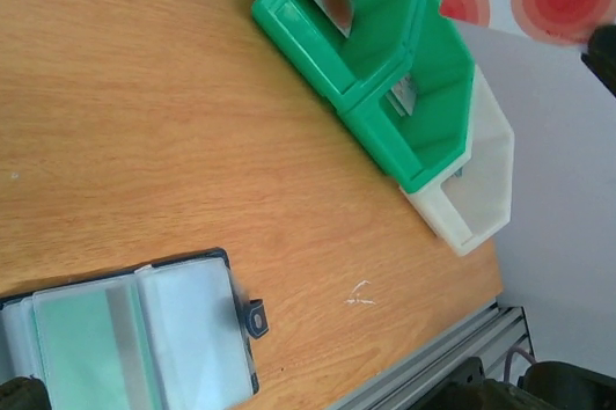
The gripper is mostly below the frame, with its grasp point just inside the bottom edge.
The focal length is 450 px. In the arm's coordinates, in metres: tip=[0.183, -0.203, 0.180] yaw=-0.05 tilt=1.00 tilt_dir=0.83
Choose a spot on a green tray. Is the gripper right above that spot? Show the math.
Green tray: pixel (331, 80)
Spot straight below the gripper: (9, 378)
Gap right in the picture ≈ 0.205 m
Gap up in the picture ≈ 0.241 m
Picture right, in the arm's axes = (cos(yaw), sin(yaw)) = (cos(-0.05), sin(-0.05)) = (0.999, -0.050)
Picture up, in the arm's axes = (-sin(yaw), cos(yaw)) = (0.050, 0.999)
Move = gap right * picture right + gap up * picture up = 0.205 * (0.999, -0.050) + 0.241 * (0.050, 0.999) = (0.217, 0.231) m
Goal = tip + move = (0.183, -0.203) + (0.217, 0.231) = (0.400, 0.028) m
Distance to move = sqrt(0.217^2 + 0.231^2) = 0.317 m
Lined up (within 0.02 m)? 0.317 >= 0.02, so no
